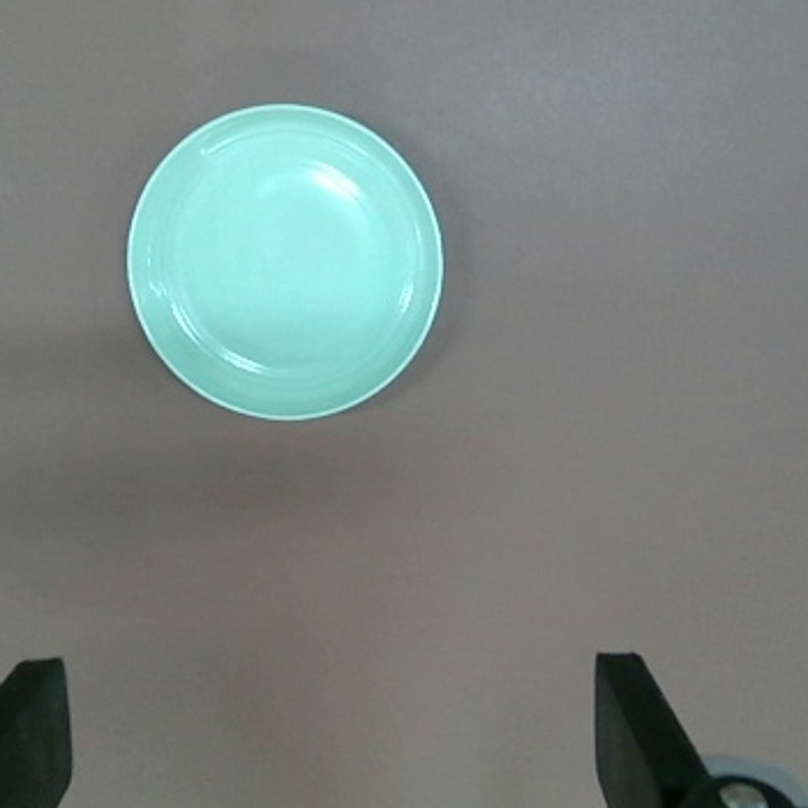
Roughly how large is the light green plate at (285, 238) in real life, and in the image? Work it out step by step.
True size: about 19.5 cm
Edge pixels: (174, 151), (396, 373)
Size in the image = sqrt((396 - 174)^2 + (373 - 151)^2) = 314 px
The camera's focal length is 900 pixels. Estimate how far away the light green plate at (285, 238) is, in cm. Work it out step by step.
Distance = focal length * true size / size in the image = 900 * 19.5 / 314 = 55.9 cm
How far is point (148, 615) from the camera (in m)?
0.627
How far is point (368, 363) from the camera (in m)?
0.577
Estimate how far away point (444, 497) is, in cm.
61.1
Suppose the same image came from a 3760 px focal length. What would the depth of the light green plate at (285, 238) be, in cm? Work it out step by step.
Distance = focal length * true size / size in the image = 3760 * 19.5 / 314 = 233.5 cm
